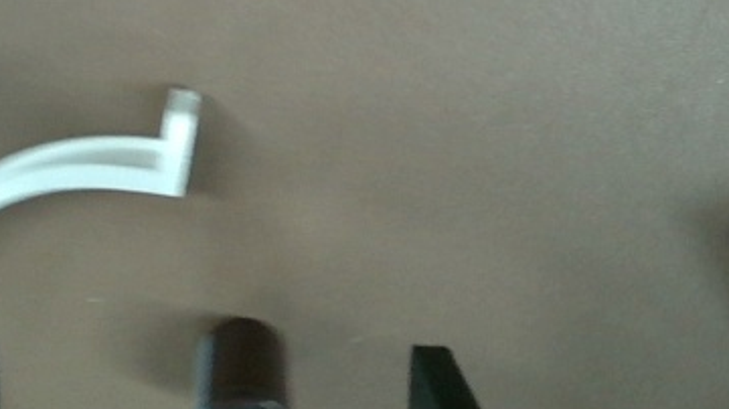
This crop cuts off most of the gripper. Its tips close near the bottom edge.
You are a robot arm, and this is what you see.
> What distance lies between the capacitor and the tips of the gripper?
about 0.055 metres
